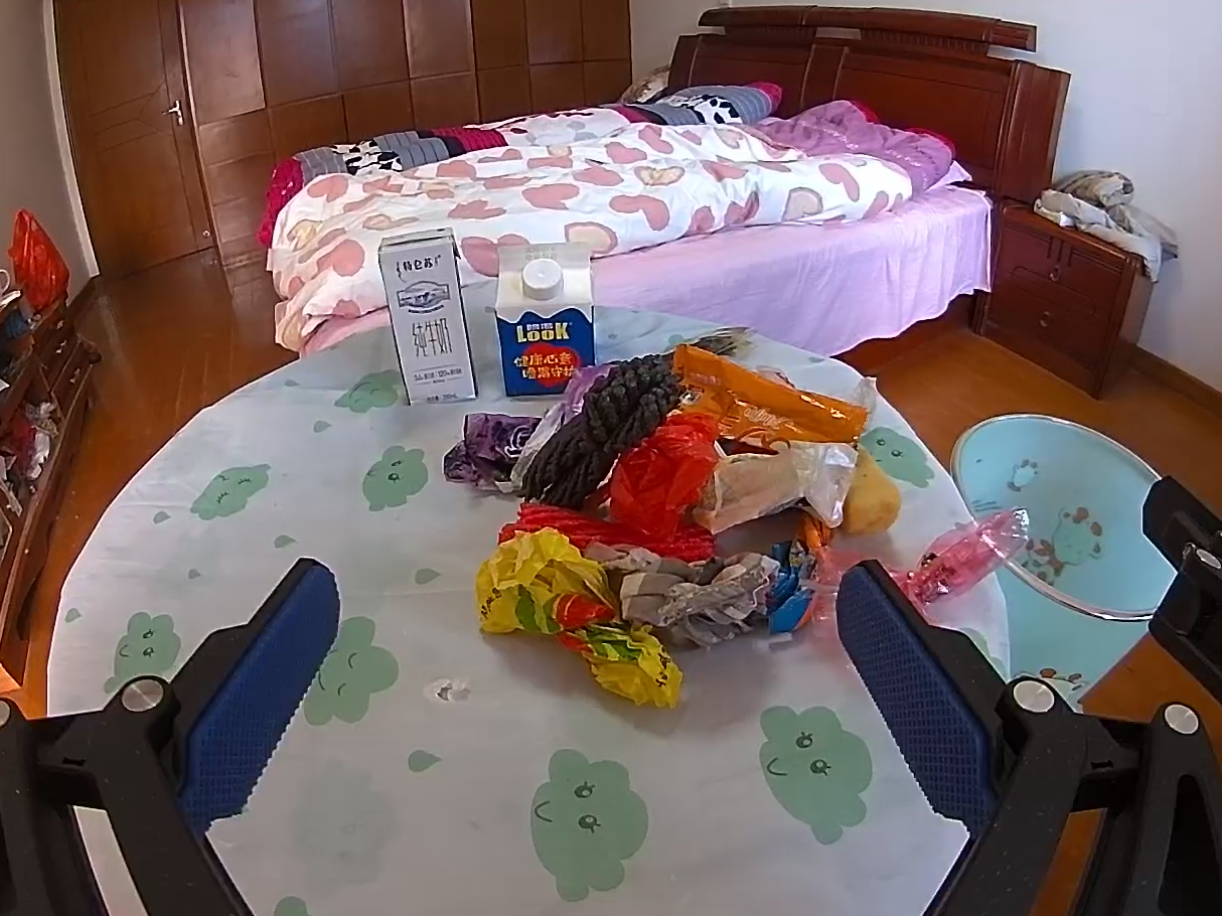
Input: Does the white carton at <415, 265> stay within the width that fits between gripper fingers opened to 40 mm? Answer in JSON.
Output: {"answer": false}
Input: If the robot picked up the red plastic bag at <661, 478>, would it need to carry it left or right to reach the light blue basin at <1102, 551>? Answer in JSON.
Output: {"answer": "right"}
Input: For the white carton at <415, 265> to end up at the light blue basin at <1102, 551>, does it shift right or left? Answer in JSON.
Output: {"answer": "right"}
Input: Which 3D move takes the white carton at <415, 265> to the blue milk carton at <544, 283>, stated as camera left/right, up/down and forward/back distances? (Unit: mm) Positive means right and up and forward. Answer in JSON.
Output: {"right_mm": 90, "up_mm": -12, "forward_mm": 18}
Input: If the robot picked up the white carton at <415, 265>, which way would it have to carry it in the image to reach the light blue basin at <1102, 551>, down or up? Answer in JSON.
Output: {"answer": "down"}
